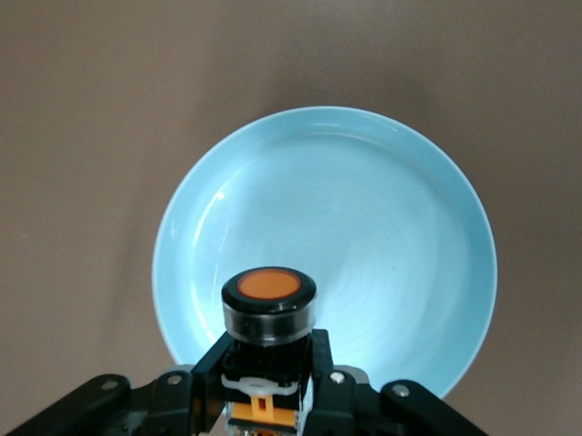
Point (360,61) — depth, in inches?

8.1 in.

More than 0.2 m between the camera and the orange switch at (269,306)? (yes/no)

No

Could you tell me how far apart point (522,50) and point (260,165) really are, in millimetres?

Approximately 161 mm.

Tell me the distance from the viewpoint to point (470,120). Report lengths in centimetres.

Somewhere near 20.7 cm.

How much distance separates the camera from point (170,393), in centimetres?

Roughly 10.5 cm.

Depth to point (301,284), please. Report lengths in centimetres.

12.7 cm.

